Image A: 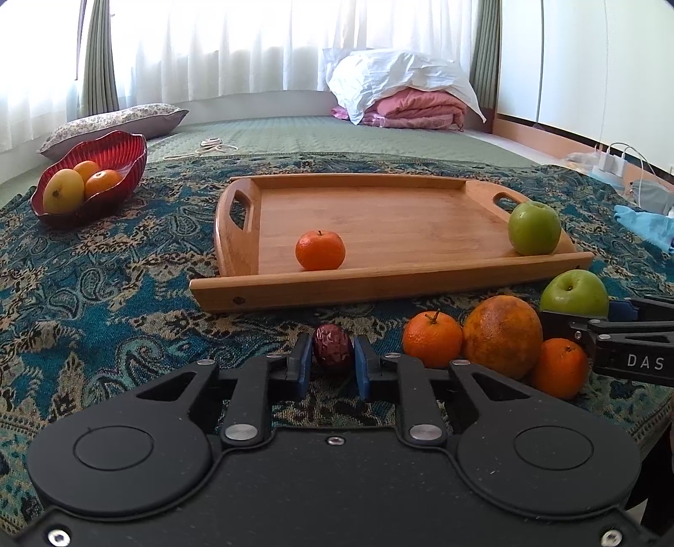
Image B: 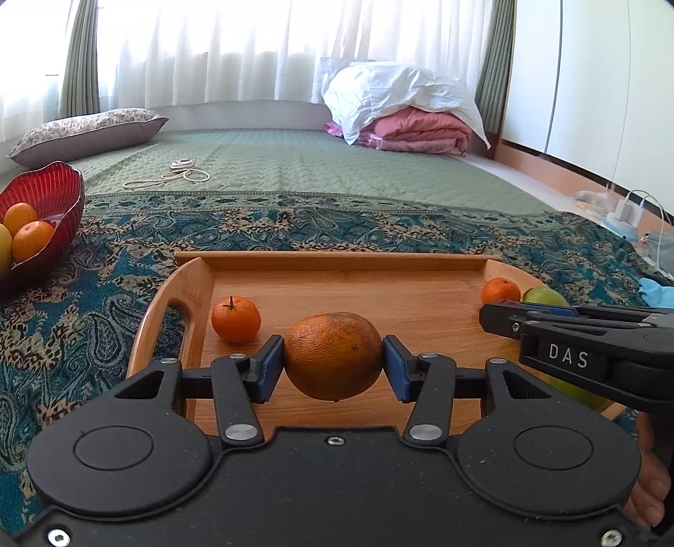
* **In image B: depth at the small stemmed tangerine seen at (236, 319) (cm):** 20.5
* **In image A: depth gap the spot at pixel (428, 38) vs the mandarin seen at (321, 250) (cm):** 120.2
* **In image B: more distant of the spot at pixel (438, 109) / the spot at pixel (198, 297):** spot at pixel (438, 109)
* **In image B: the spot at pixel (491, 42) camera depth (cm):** 128.6
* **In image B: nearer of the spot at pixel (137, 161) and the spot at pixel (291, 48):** spot at pixel (137, 161)
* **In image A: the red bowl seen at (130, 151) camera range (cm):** 43.8
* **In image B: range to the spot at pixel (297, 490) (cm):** 4.5
